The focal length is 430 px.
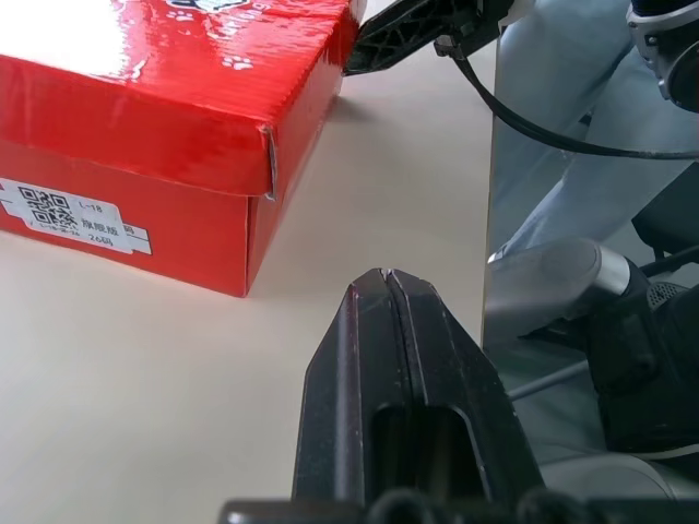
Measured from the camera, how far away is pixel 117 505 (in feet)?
0.39

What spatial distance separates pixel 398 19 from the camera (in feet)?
0.78

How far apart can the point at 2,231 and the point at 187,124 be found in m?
0.11

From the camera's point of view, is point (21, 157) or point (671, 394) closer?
point (21, 157)

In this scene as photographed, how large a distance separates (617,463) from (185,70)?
1.166 ft

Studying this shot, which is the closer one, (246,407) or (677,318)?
(246,407)

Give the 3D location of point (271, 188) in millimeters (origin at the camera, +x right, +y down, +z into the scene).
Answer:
(-24, -23, 133)

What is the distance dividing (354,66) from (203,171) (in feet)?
0.57

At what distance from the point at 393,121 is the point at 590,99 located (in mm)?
641

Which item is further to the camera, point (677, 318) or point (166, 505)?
point (677, 318)

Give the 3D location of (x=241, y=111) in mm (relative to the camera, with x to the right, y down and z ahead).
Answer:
(-30, -43, 121)

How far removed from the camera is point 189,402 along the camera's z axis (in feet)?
0.47

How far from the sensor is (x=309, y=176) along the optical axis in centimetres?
23.1

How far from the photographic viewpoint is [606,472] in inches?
11.68

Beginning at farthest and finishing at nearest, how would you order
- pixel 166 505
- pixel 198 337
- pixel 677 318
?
1. pixel 677 318
2. pixel 198 337
3. pixel 166 505

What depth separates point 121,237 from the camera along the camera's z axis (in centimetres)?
16.3

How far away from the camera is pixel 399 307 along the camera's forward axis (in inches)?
2.94

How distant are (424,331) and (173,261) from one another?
0.13 meters

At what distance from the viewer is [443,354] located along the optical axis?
66 millimetres

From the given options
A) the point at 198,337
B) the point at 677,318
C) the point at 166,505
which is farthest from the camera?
the point at 677,318

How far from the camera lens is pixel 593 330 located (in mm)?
415

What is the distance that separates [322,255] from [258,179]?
74mm

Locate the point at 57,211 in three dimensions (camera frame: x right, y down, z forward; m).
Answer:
(-0.110, -0.020, 0.160)
